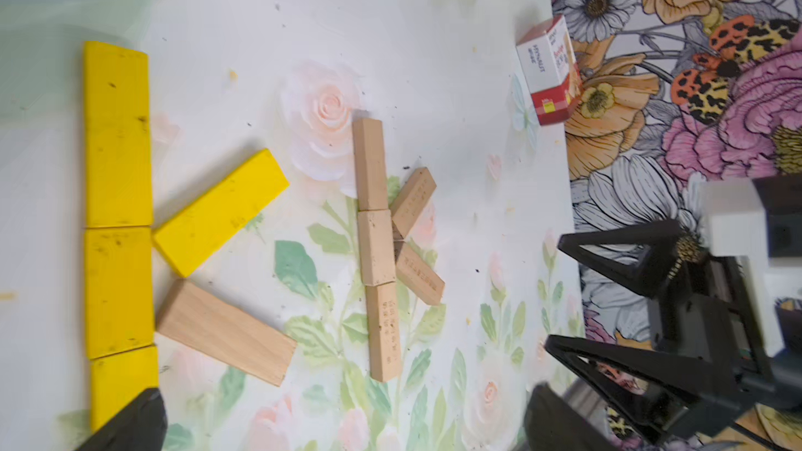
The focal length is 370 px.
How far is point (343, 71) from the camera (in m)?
0.325
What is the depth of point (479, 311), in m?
0.441
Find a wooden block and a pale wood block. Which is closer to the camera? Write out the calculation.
Wooden block: pixel (203, 323), depth ~ 21.3 cm
Pale wood block: pixel (381, 302), depth ~ 31.3 cm
Depths: 21.3 < 31.3
Answer: wooden block
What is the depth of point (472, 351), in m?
0.426
